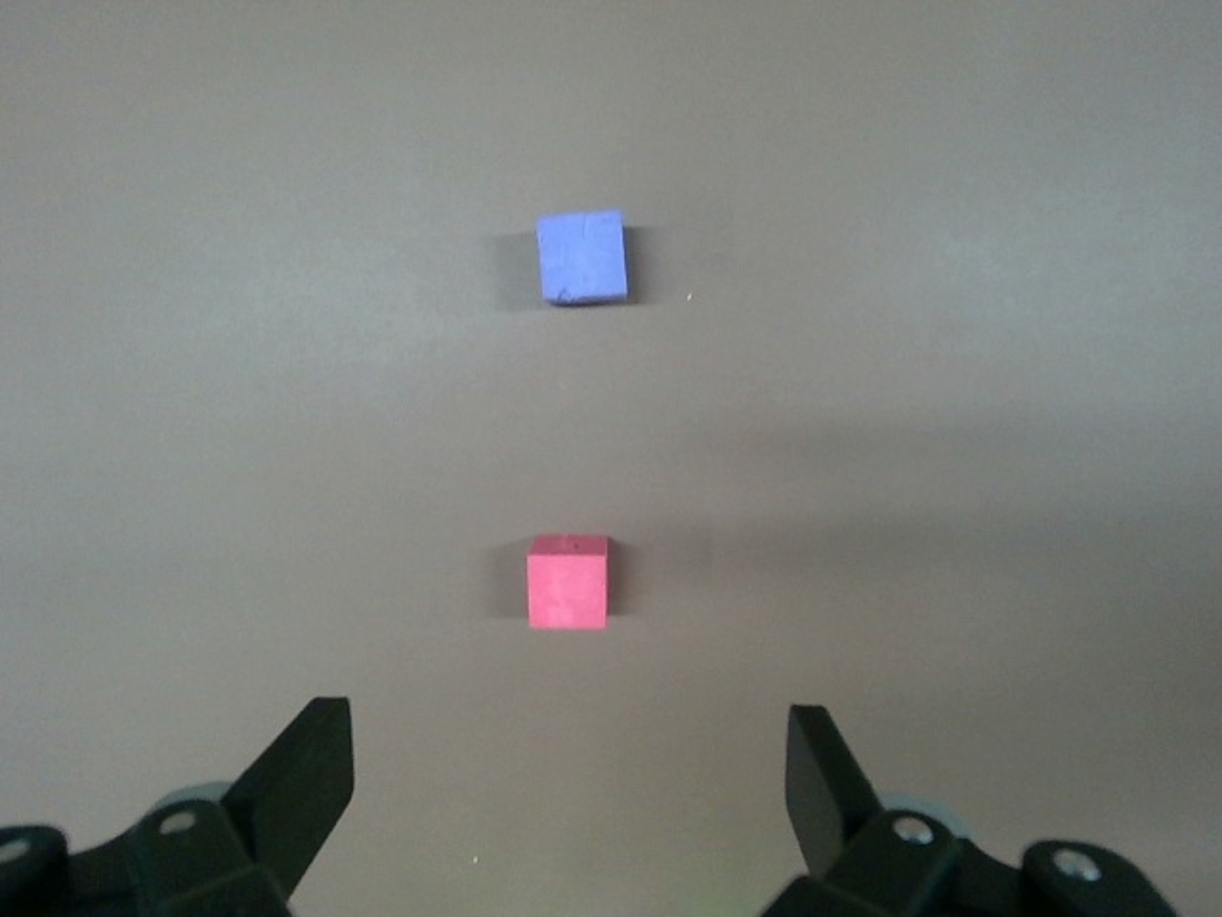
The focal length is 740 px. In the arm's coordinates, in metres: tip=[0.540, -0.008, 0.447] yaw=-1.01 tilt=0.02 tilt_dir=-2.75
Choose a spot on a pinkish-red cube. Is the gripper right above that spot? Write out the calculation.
Pinkish-red cube: at (569, 581)
Going straight down, the gripper lands at: (607, 483)
Gap right in the picture: about -0.029 m
Gap up in the picture: about -0.068 m
Picture right, in the arm's axes = (cos(yaw), sin(yaw)) = (cos(-1.01), sin(-1.01)) = (0.532, -0.847)
Picture up, in the arm's axes = (-sin(yaw), cos(yaw)) = (0.847, 0.532)
Move = gap right * picture right + gap up * picture up = -0.029 * (0.532, -0.847) + (-0.068) * (0.847, 0.532) = (-0.073, -0.012) m
Goal = tip + move = (0.540, -0.008) + (-0.073, -0.012) = (0.467, -0.020) m
Distance to move = sqrt((-0.073)^2 + (-0.012)^2) = 0.074 m
Lined up (within 0.02 m)? 0.074 >= 0.02, so no
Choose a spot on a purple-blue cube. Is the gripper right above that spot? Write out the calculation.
Purple-blue cube: at (581, 256)
Going straight down, the gripper lands at: (607, 483)
Gap right in the picture: about -0.013 m
Gap up in the picture: about 0.173 m
Picture right, in the arm's axes = (cos(yaw), sin(yaw)) = (cos(-1.01), sin(-1.01)) = (0.532, -0.847)
Picture up, in the arm's axes = (-sin(yaw), cos(yaw)) = (0.847, 0.532)
Move = gap right * picture right + gap up * picture up = -0.013 * (0.532, -0.847) + 0.173 * (0.847, 0.532) = (0.140, 0.103) m
Goal = tip + move = (0.540, -0.008) + (0.140, 0.103) = (0.680, 0.095) m
Distance to move = sqrt(0.140^2 + 0.103^2) = 0.174 m
Lined up (within 0.02 m)? 0.174 >= 0.02, so no
